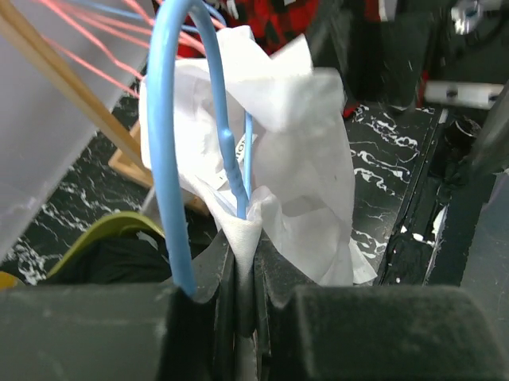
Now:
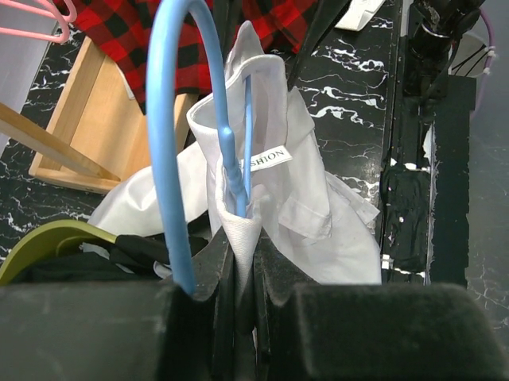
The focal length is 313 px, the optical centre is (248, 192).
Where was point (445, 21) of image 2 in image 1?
[474, 124]
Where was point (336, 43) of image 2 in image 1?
[380, 115]
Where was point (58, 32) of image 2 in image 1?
hidden
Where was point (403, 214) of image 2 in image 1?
[401, 276]
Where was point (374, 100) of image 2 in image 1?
[401, 172]
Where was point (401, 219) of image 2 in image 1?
[397, 280]
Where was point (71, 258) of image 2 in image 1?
[130, 241]
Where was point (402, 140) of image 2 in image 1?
[416, 212]
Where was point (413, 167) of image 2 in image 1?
[420, 239]
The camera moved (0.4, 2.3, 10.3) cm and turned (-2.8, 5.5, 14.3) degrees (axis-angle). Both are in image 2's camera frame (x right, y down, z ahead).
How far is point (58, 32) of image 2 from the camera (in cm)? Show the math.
Match in image 1: hidden, so can't triangulate
Estimated depth ~ 68.6 cm
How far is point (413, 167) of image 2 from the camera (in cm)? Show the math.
Match in image 1: (420, 239)
Lens distortion: small
Corrected for the turn = (420, 239) rotated by (2.8, -5.5, -14.3) degrees = (387, 184)
Shift in x = 387 - 413 = -26 px
Pixels from centre = 387 - 248 = 139 px
Depth = (focal length * move right - pixels from centre * move ahead) / shift = (313 * 0.4 - 139 * 10.3) / (-26) = (125.2 - 1431.7) / (-26) = -1306.5 / (-26) = 50.2 cm
